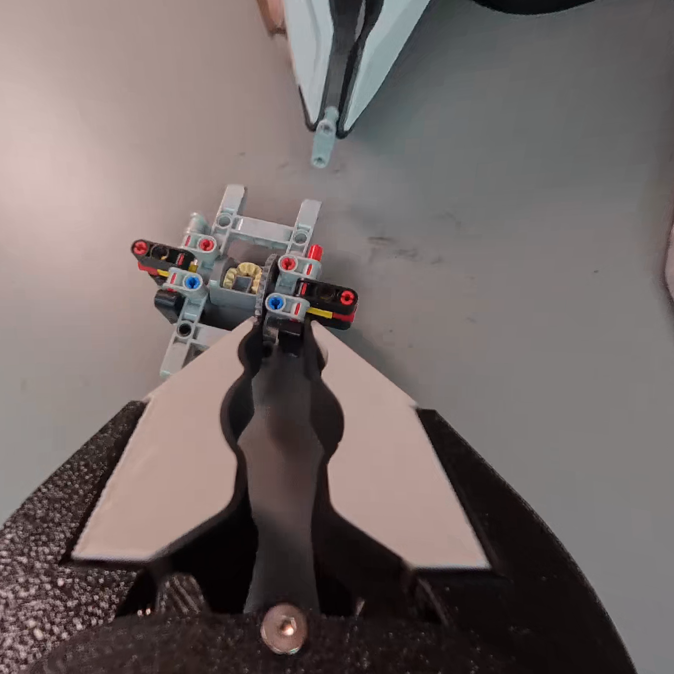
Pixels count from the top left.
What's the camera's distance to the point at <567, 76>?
The depth is 238 millimetres.

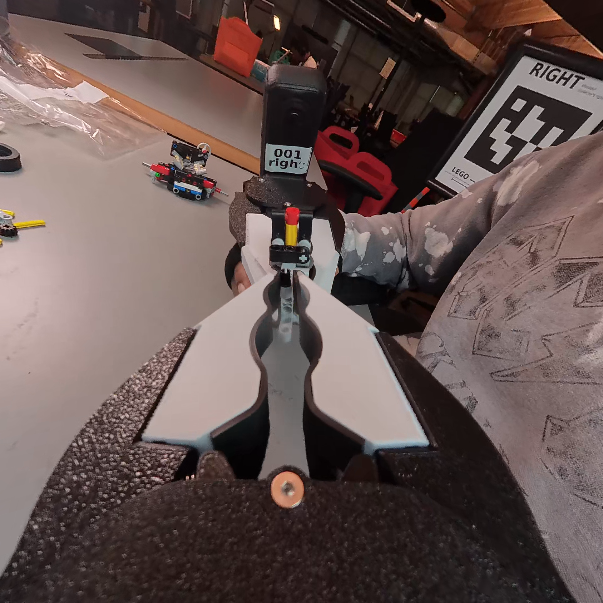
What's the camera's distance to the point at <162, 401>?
The depth is 70 millimetres.

